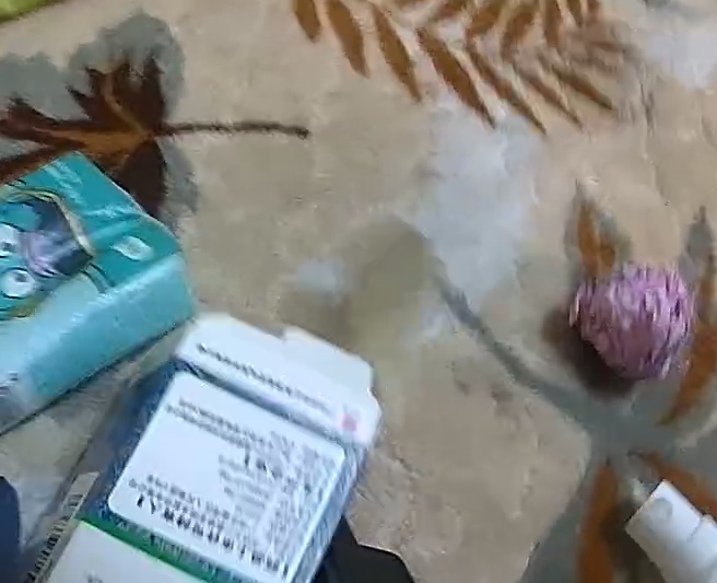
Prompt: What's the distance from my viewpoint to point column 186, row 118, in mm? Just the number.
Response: 195

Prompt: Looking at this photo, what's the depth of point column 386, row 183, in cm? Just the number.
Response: 18.8

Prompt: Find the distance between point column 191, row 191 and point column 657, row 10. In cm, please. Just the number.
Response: 27.7

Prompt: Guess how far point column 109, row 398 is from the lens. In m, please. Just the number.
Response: 0.132

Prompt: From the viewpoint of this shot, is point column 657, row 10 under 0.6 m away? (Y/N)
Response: Y

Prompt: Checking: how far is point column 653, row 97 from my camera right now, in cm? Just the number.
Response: 24.2

